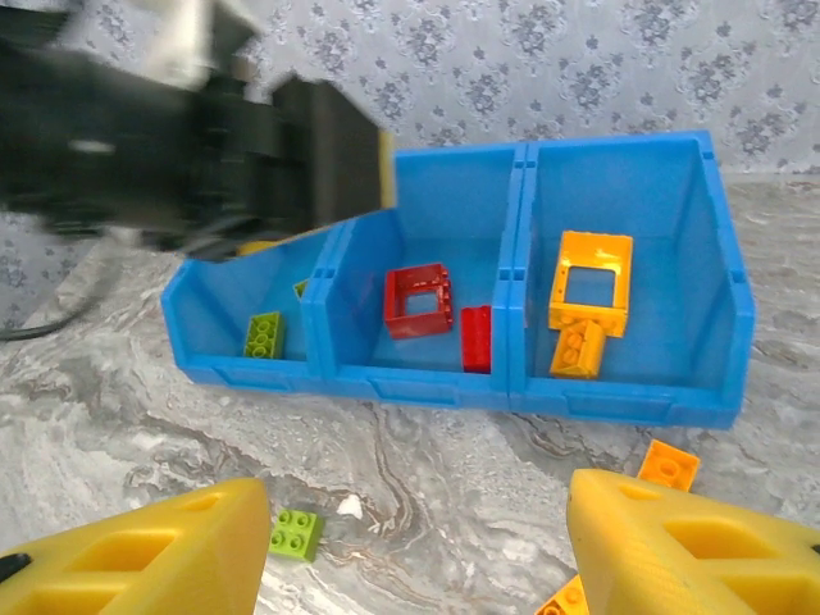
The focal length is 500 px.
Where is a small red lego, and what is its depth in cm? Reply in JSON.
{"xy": [428, 278], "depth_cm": 51.1}
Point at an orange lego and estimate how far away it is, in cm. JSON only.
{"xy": [668, 467], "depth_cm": 34.4}
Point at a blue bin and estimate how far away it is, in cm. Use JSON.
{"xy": [484, 212], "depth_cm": 53.1}
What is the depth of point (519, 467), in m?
0.389
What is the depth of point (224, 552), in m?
0.074
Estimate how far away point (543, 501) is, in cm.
36.8
